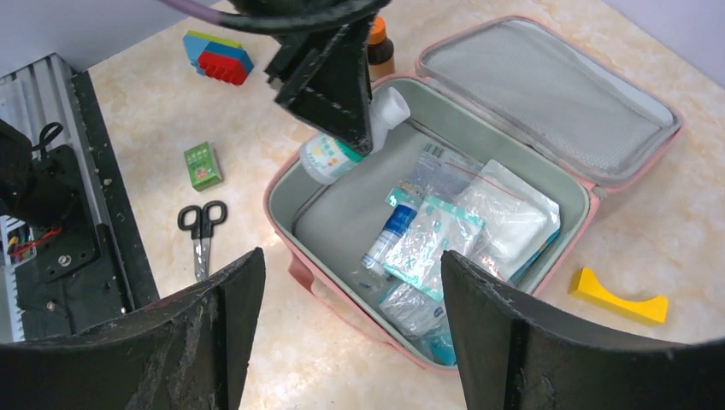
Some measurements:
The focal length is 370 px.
Q1. What depth would a depth sensor at the camera report for the brown bottle at x=380, y=47 in centimeters? Answer in JSON.
A1. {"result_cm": 43.1}

Q2. Say the depth of the yellow block at x=615, y=301. In centimeters, please. Answer in JSON.
A2. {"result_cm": 34.1}

Q3. What is the distance between the camera and the spot at pixel x=386, y=366 in centimeters? Answer in JSON.
A3. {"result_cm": 36.8}

Q4. How far does the camera sit from the blue-and-white tube at x=389, y=235 in centimeters? Answer in JSON.
A4. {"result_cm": 37.8}

Q5. Has the spot at pixel x=56, y=171 got more than 100 centimetres of space between it and the camera? Answer in JSON.
A5. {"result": false}

Q6. Find the distance between the spot at pixel x=557, y=80 and the camera. In centimeters, please. Answer in JSON.
A6. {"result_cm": 41.9}

